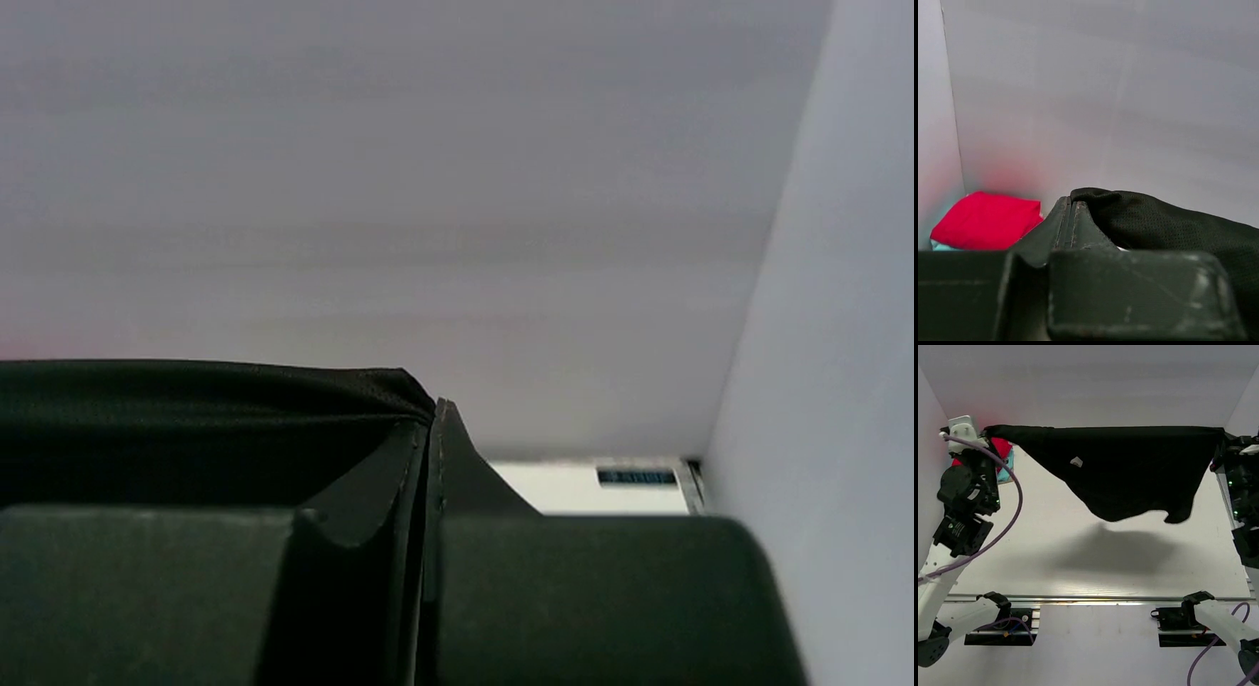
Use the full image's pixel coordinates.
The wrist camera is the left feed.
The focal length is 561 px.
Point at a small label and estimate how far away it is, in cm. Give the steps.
Pixel: (636, 476)
Edge pixels: (597, 477), (675, 477)
Apparent size = 675 - 597 = 78 px
Physical size ≈ 11.0 cm
Distance from the camera = focal length * physical size / apparent size = 561 * 11.0 / 78 = 79.1 cm
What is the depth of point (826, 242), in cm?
53.2
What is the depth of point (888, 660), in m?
0.44
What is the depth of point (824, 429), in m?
0.53
